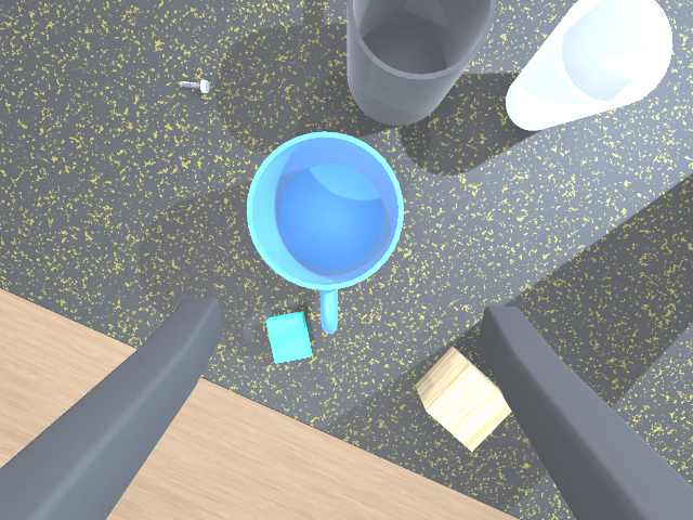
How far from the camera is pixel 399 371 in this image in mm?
333

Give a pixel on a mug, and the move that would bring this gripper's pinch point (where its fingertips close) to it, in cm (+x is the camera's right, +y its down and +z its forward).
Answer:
(325, 213), offset (-1.8, -5.6, 20.4)

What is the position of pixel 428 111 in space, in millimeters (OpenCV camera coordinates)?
(62, -113, 295)

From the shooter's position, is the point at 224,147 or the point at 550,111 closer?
the point at 550,111

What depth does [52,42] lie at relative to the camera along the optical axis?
31.2cm

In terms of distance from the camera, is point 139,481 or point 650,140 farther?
point 139,481

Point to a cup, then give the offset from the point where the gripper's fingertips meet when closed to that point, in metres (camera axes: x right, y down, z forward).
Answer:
(595,61), offset (0.171, -0.156, 0.156)

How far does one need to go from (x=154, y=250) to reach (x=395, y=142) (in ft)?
0.72

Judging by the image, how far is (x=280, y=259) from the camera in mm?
257

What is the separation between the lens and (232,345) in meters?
0.33

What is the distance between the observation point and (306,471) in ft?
4.30

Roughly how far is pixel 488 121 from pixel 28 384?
5.252 ft

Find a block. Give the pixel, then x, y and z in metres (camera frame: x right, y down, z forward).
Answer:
(288,337), at (-0.047, 0.062, 0.315)

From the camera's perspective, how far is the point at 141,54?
12.31 inches

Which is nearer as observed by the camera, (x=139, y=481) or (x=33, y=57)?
(x=33, y=57)

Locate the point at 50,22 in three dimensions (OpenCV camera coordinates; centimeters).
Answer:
(-23.6, -18.9, 31.1)

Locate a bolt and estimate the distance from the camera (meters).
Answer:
[200,86], 0.306 meters

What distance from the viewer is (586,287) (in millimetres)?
327

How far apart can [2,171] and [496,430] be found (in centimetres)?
46.7

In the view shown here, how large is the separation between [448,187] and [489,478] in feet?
0.83

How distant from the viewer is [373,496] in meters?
1.32
